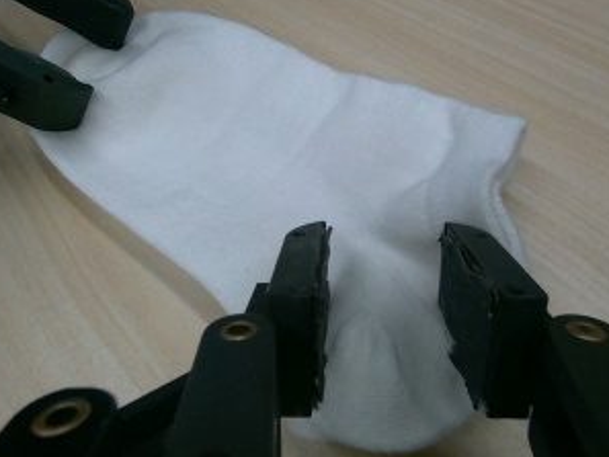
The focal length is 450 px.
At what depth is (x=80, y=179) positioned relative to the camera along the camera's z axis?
0.15 meters

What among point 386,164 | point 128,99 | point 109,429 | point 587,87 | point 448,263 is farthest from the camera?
point 128,99

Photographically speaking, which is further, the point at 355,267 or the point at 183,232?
the point at 183,232

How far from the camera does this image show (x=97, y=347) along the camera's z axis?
0.12m

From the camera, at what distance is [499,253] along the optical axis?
0.256 feet

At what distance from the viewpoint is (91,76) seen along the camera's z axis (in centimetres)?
17.4

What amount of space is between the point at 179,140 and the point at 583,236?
0.12 meters

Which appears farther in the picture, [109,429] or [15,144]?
[15,144]

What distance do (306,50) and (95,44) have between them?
82 mm

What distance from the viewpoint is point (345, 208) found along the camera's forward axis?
0.370 feet

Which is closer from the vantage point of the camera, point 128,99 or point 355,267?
point 355,267

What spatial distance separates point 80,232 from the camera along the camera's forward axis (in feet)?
0.48

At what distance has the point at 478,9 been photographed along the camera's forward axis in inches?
6.41

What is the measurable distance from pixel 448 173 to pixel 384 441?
0.06m

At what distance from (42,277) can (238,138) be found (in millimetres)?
72

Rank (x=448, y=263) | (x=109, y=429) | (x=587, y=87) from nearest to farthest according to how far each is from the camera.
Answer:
(x=109, y=429)
(x=448, y=263)
(x=587, y=87)

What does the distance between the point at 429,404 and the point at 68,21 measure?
0.18 meters

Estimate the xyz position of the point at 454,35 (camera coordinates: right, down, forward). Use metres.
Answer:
(0.055, -0.071, 0.158)

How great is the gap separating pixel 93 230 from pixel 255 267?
67 mm

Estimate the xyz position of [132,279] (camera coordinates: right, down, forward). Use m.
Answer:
(-0.049, 0.015, 0.133)

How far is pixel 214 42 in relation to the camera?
6.54 inches

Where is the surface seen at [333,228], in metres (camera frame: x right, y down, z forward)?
(0.007, 0.000, 0.109)

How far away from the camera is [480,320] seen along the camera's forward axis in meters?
0.07
